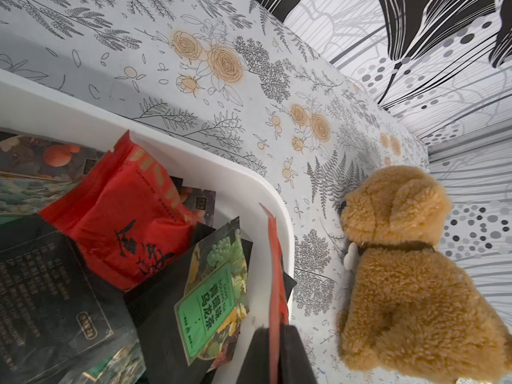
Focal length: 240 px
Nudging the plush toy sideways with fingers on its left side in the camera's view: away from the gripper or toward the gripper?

away from the gripper

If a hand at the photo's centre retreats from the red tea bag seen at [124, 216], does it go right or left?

right

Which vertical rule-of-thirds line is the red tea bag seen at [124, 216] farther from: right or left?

right

